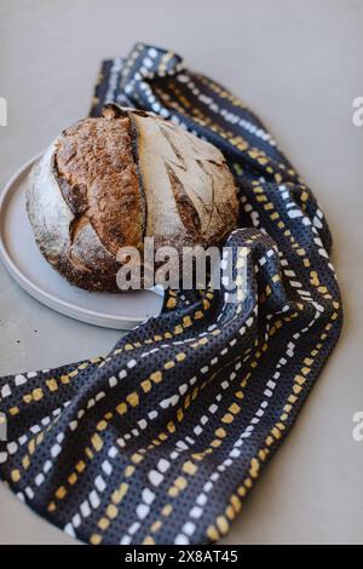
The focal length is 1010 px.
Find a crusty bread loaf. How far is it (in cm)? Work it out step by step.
Position in the image: (126, 193)
Edge pixels: (29, 217), (228, 171)
Span in pixels = √((228 − 29)² + (217 − 171)²) = 204 px
True span ≈ 20.5 cm
Depth = focal length × true span ÷ span in pixels = 1010 × 20.5 ÷ 204 = 101.5 cm
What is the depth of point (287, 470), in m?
0.94
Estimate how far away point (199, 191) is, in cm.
103.5
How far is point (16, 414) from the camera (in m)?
0.94
